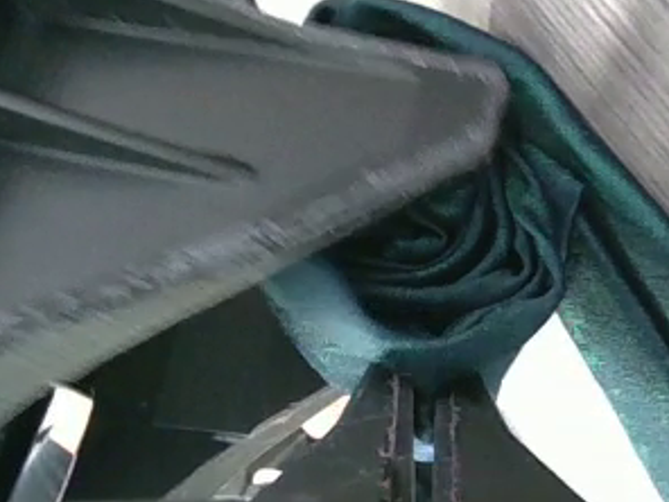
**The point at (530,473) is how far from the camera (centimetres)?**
9.0 cm

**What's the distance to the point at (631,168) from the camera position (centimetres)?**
11.5 cm

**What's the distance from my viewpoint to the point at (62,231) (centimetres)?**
12.6 cm

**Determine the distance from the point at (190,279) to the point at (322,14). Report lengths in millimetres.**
57 mm

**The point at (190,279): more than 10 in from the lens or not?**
no

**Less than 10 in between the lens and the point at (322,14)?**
yes

